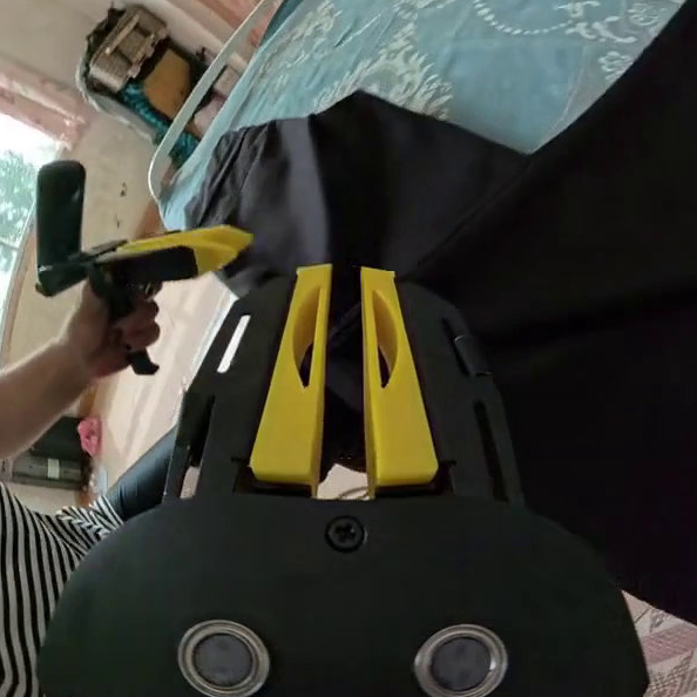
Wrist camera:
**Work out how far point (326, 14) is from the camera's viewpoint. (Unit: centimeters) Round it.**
It's roughly 51 centimeters from the lens.

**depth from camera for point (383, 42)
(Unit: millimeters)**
372 millimeters.

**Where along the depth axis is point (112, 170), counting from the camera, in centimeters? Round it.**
It's about 207 centimeters away.

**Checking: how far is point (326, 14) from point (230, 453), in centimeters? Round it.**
About 91 centimeters.

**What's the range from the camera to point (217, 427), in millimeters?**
It's roughly 70 millimeters from the lens.

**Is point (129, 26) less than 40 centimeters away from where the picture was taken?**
No.

